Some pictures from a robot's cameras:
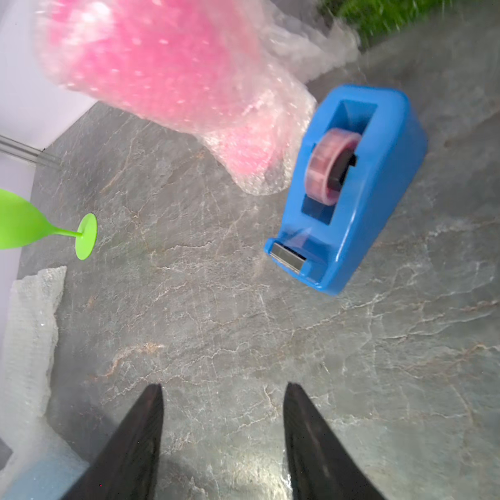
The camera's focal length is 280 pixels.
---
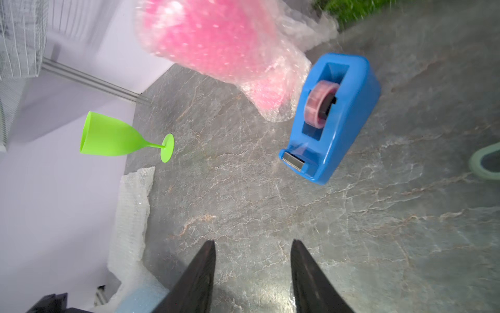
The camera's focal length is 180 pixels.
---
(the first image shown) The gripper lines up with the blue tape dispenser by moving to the right.
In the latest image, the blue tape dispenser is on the right.
